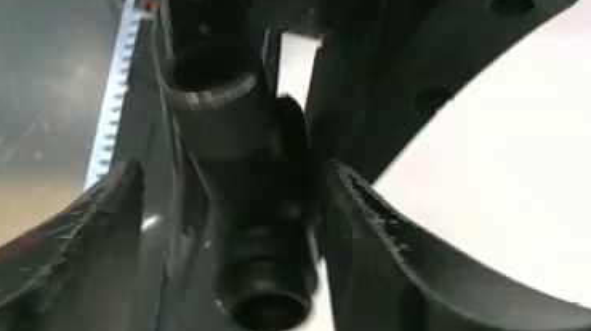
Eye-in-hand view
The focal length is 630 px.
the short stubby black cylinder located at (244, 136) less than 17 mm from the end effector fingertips no
